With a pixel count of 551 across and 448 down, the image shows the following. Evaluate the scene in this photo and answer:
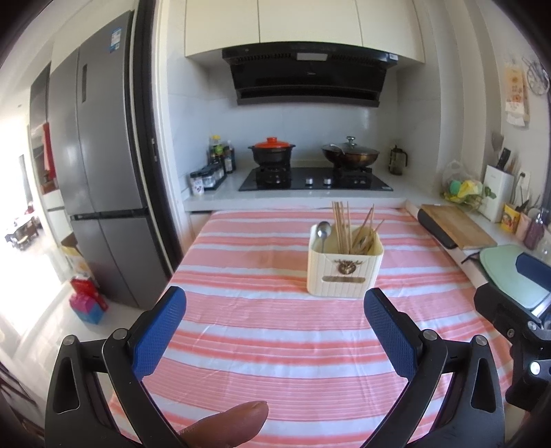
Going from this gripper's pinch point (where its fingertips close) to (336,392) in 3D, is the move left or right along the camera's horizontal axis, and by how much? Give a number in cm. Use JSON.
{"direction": "right", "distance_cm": 10.4}

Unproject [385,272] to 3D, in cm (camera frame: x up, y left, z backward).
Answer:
(-11.9, -30.2, -51.1)

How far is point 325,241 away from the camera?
51.2 centimetres

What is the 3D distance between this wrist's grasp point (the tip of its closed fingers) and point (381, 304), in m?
0.07

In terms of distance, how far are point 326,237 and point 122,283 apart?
1.38 meters

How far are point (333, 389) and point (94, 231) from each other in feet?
4.68

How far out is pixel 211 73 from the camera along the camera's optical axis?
1.09 meters

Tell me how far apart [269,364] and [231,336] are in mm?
99

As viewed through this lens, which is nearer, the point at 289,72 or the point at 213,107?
the point at 289,72

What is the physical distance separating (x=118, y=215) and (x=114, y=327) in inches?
35.23

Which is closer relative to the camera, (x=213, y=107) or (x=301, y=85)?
(x=301, y=85)

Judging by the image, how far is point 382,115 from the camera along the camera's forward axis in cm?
115.1

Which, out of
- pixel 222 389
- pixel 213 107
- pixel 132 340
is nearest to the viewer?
pixel 132 340

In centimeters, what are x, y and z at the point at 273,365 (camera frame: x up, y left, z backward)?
(-24.5, -0.1, -32.5)

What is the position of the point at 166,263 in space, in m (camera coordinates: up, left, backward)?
(-0.187, 0.567, -1.013)

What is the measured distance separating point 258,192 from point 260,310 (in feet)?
1.97

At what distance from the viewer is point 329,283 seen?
445 mm

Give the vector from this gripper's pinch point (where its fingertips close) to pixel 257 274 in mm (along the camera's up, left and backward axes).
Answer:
(-85, 41, -416)

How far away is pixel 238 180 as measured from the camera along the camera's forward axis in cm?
112.2

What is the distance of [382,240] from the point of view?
0.65m

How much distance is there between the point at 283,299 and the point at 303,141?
1116 mm

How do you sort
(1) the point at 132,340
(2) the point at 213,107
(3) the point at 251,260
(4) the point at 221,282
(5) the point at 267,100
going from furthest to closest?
(2) the point at 213,107
(5) the point at 267,100
(3) the point at 251,260
(4) the point at 221,282
(1) the point at 132,340

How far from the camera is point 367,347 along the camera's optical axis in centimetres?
33.5

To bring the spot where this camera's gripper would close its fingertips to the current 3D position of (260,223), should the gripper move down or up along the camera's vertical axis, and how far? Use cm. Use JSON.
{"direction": "up", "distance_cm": 5.3}

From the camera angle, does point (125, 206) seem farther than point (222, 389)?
Yes

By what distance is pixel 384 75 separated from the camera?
86.5cm

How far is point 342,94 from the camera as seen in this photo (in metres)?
1.05
